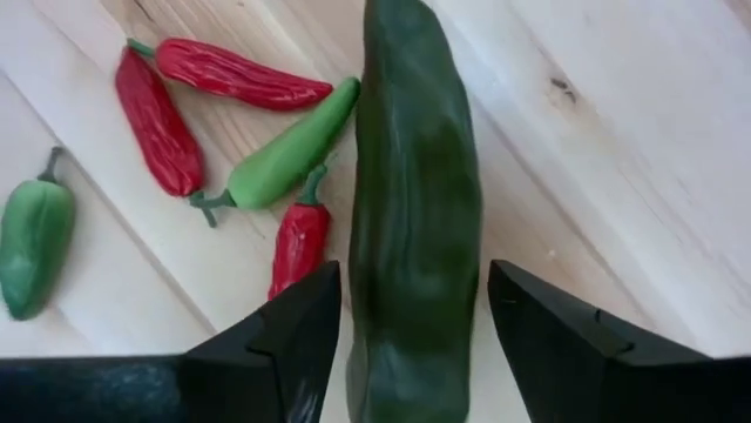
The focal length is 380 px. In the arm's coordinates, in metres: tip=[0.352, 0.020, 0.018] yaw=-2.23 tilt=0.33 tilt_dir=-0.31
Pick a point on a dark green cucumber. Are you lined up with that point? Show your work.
Dark green cucumber: at (413, 176)
Where the gripper would land: (419, 278)
Error right in the picture: about -0.002 m
Error up in the picture: about 0.029 m
Picture right, in the arm's axes = (cos(yaw), sin(yaw)) = (cos(-2.23), sin(-2.23)) = (-0.612, -0.790)
Picture up, in the arm's axes = (-sin(yaw), cos(yaw)) = (0.790, -0.612)
Move = error right * picture right + error up * picture up = -0.002 * (-0.612, -0.790) + 0.029 * (0.790, -0.612) = (0.024, -0.016) m
Target = tip + move = (0.352, 0.020) + (0.024, -0.016) = (0.376, 0.004) m
Length of the move = sqrt(0.024^2 + (-0.016)^2) = 0.029 m
Lined up (within 0.02 m)? 0.029 >= 0.02, so no
